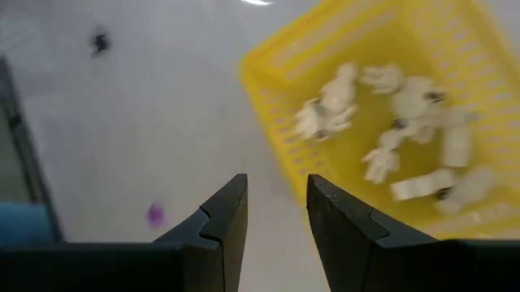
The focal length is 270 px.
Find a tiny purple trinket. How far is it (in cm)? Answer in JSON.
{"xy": [156, 212], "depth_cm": 25.8}
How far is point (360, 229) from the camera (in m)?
0.066
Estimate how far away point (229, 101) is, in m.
0.224
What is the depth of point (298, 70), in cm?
17.8
